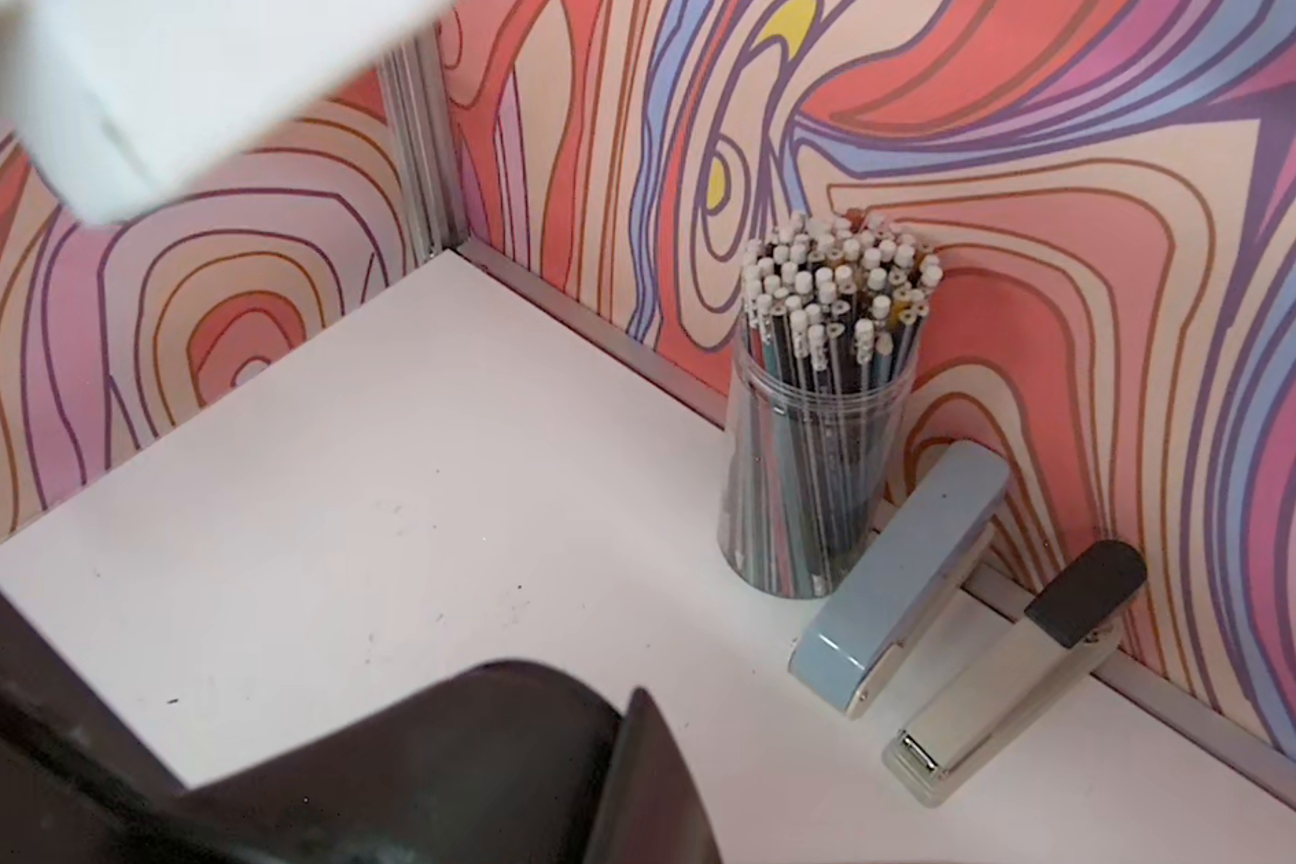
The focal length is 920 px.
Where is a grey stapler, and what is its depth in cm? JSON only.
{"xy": [882, 607], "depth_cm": 45.6}
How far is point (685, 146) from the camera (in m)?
0.553
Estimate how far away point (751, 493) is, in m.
0.487
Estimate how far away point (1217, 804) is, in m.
0.437
